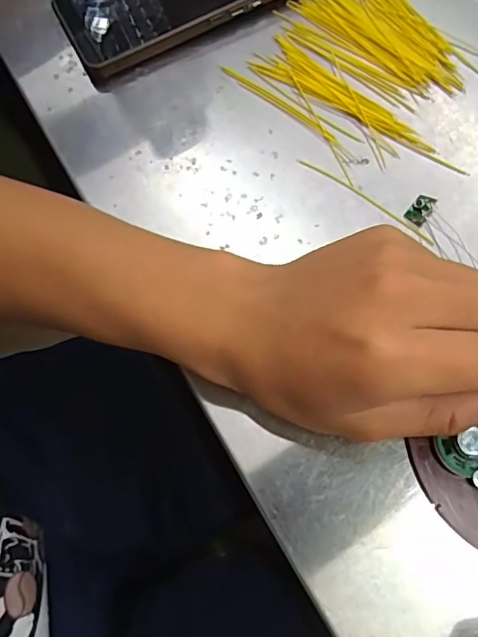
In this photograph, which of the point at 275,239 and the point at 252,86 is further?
the point at 252,86

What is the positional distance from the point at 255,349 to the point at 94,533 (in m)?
0.256

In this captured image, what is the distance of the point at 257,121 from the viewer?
0.316 m

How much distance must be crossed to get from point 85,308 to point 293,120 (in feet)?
0.556

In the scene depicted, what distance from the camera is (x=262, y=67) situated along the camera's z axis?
32.7 cm

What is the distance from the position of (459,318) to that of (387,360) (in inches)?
1.33

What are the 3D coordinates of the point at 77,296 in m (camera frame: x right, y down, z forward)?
(-0.072, -0.011, 0.244)

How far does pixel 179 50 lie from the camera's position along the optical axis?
343 mm

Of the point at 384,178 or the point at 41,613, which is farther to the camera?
the point at 41,613

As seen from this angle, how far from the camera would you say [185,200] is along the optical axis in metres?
0.304

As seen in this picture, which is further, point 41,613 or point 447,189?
point 41,613

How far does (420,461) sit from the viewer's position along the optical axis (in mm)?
235

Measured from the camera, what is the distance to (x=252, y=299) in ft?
0.730

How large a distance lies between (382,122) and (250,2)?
4.93 inches

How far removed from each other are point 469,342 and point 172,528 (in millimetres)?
302

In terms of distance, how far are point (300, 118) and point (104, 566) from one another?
329 millimetres

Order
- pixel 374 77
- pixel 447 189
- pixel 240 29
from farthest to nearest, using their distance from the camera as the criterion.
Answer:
pixel 240 29
pixel 374 77
pixel 447 189

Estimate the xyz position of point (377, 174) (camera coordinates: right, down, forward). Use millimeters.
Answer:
(82, -85, 291)

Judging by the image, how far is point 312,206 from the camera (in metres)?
0.290

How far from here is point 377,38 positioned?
31.4cm

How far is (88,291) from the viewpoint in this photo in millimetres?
241

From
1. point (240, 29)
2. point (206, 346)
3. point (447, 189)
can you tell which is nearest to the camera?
point (206, 346)

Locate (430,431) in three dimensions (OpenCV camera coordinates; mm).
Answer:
(77, 45, 202)
